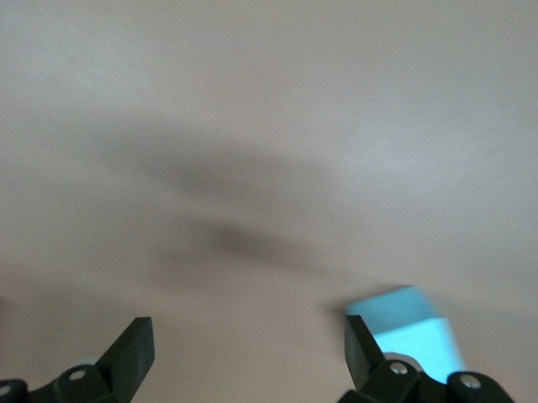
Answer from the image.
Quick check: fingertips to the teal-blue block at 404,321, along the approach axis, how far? 0.066 m
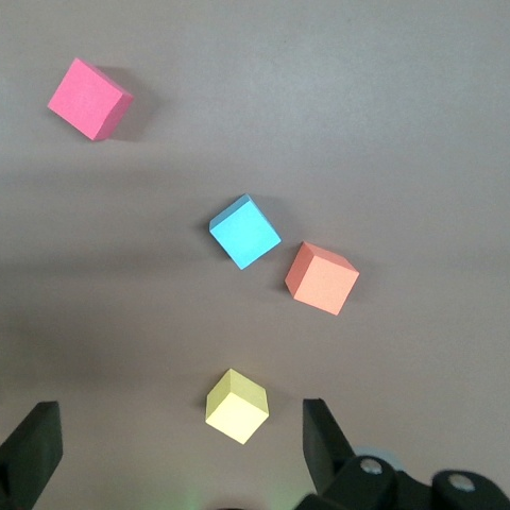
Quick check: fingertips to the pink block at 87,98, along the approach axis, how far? 0.294 m
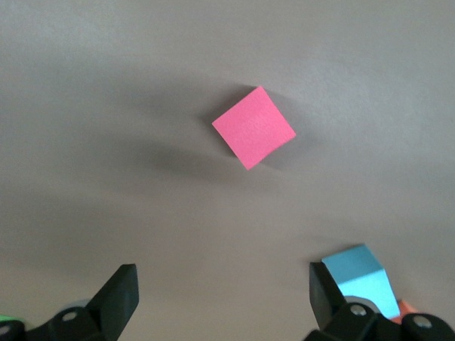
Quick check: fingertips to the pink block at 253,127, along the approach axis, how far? 0.130 m
